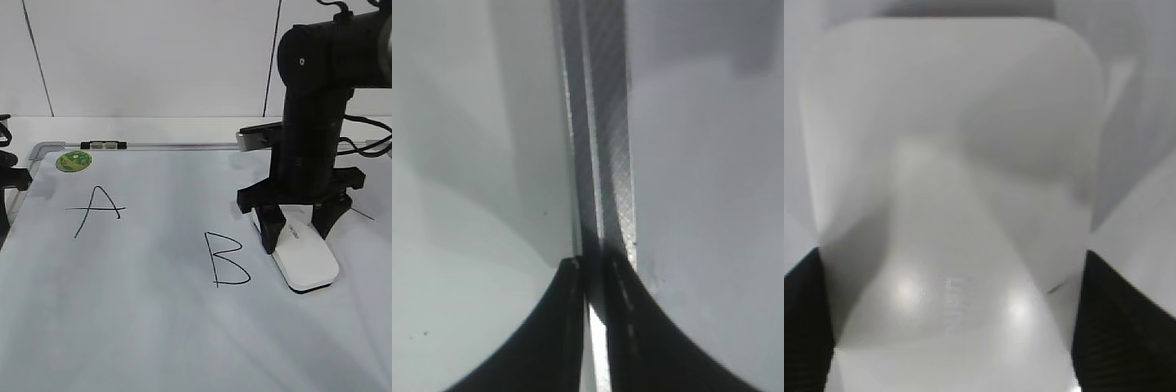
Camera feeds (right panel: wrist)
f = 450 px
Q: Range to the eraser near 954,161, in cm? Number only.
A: 9.5
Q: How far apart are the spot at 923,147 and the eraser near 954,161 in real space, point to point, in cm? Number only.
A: 0.7
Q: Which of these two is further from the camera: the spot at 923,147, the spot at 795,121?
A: spot at 795,121
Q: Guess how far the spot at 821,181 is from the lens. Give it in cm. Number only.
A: 9.9
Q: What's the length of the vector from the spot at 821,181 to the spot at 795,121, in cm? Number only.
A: 2.6
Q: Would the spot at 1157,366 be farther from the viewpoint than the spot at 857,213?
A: no
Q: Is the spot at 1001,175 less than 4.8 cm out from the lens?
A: no
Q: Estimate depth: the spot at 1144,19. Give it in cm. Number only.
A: 10.3
